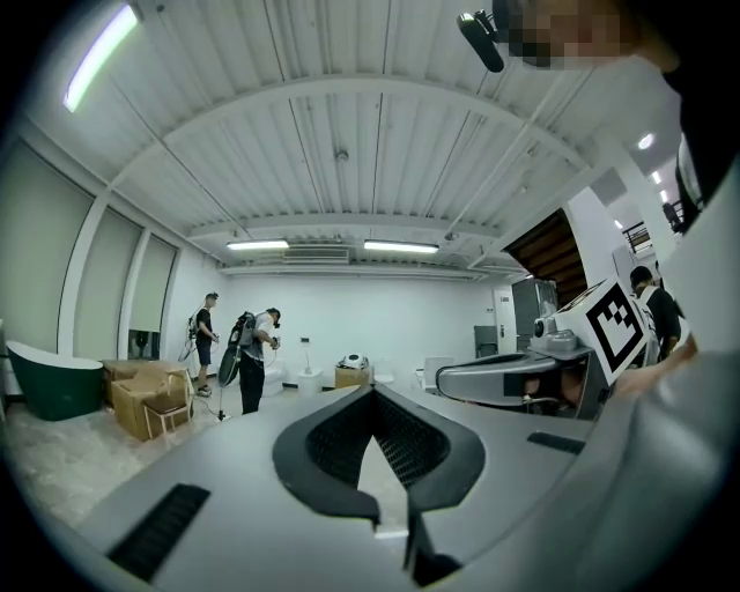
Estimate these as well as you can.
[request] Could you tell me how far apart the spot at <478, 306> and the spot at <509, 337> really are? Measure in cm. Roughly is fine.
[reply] 120 cm
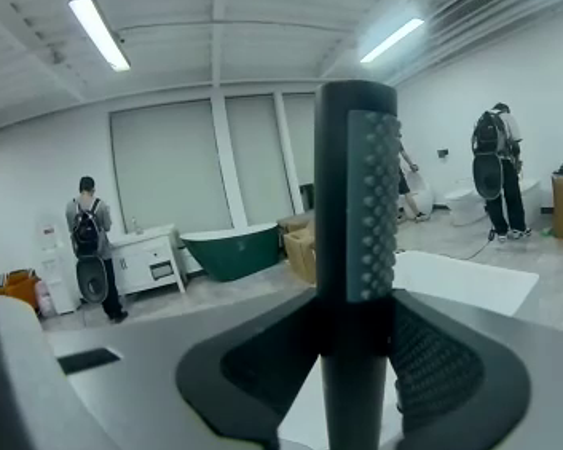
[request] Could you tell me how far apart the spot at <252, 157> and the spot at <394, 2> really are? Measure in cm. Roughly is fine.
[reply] 290 cm
